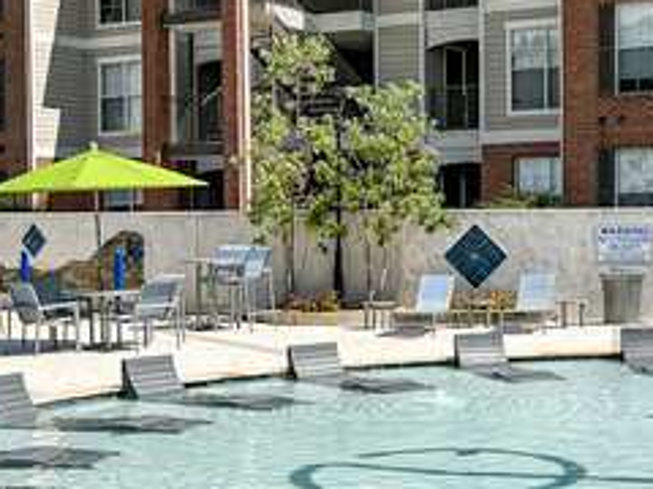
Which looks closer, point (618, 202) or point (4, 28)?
point (618, 202)

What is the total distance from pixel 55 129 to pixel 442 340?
20888 millimetres

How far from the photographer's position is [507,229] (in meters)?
23.2

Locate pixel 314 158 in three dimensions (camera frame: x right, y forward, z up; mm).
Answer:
(-199, 25590, 1568)

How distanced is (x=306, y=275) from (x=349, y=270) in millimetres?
888

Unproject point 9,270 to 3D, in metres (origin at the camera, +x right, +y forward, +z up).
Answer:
(-6.07, 28.01, -0.52)

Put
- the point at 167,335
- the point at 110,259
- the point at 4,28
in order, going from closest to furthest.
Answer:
the point at 167,335, the point at 110,259, the point at 4,28

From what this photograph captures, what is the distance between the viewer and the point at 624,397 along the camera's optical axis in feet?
46.4

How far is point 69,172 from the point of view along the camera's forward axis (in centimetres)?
2057

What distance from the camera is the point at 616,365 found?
17.1m

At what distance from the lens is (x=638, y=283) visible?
21.6m

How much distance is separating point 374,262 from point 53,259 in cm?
727

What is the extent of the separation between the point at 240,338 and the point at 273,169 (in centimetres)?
394

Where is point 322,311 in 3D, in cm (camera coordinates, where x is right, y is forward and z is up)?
(-5, 2348, -113)

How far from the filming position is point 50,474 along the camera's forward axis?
35.0ft

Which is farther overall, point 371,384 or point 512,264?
point 512,264

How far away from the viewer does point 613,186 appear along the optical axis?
27.3 metres

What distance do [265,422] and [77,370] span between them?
4.30m

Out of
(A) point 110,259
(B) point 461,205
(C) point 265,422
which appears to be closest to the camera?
(C) point 265,422

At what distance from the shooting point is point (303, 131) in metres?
24.0

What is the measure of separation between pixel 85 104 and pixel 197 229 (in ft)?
45.2

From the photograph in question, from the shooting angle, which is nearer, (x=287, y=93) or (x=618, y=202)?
(x=618, y=202)

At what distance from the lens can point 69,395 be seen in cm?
1459
